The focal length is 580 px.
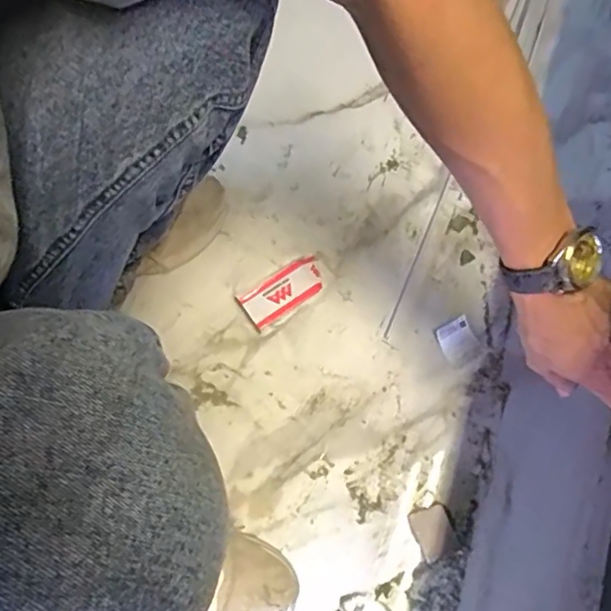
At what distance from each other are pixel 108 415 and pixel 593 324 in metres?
0.360

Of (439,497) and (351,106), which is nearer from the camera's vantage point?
(439,497)

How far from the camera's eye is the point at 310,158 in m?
0.727

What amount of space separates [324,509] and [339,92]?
48.4 cm

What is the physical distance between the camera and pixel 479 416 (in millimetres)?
623

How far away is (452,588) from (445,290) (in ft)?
1.012

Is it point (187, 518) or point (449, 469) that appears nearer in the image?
point (187, 518)

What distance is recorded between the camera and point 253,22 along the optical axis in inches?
11.43

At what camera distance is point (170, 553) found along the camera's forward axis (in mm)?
174

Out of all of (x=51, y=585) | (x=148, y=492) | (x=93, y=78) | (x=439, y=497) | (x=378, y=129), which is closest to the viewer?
(x=51, y=585)

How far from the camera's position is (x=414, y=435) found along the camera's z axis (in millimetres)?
619

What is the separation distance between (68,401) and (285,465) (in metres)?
0.468

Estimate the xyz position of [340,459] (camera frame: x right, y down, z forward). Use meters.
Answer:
(0.036, 0.160, 0.608)

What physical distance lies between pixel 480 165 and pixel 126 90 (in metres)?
0.204

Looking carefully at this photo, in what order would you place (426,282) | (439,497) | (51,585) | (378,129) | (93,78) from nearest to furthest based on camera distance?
(51,585)
(93,78)
(439,497)
(426,282)
(378,129)

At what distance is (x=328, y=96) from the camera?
0.719 m

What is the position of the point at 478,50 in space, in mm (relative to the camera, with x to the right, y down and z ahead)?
(91, -135, 309)

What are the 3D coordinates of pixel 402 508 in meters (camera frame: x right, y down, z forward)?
(0.098, 0.205, 0.591)

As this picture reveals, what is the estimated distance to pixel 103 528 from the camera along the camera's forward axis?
6.20 inches

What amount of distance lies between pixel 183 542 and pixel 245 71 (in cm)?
23.5

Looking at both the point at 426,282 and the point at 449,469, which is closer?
the point at 449,469

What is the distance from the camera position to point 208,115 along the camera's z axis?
0.320m

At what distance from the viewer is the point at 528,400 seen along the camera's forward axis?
2.048ft
